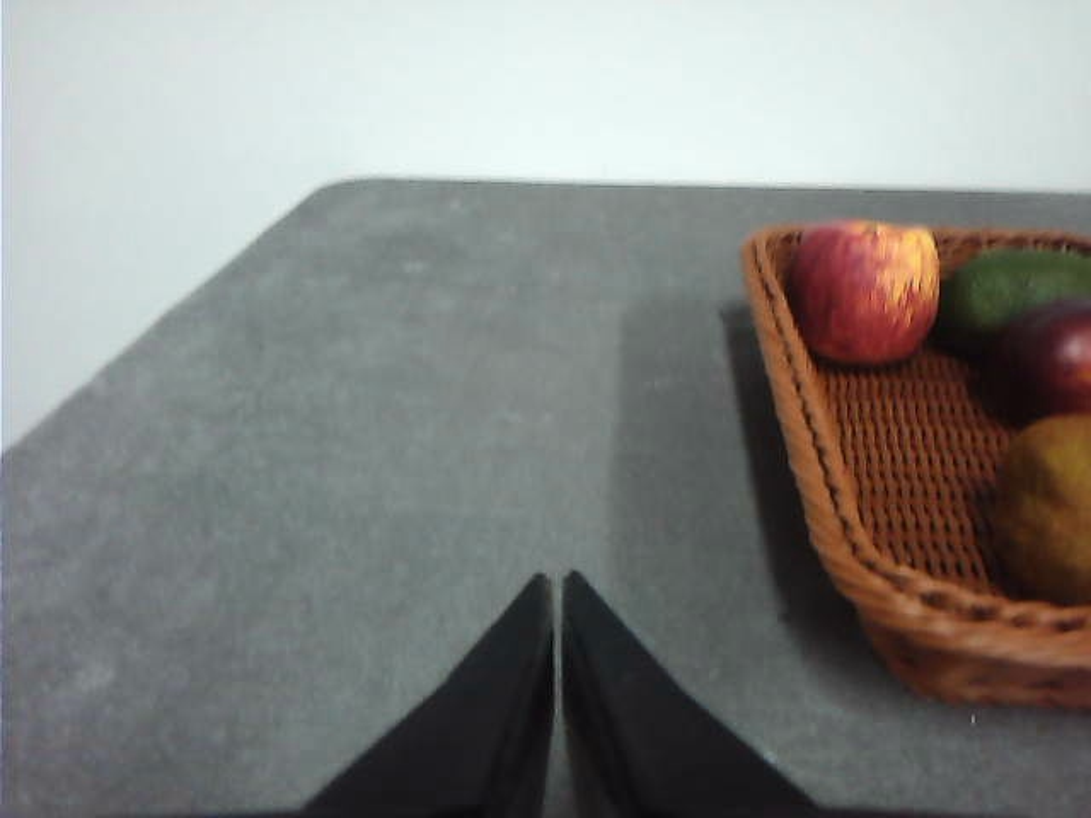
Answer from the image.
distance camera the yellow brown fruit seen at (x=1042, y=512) approx. 24.4 cm
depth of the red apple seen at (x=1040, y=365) approx. 32.4 cm
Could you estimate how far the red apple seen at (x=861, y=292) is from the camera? approx. 35.9 cm
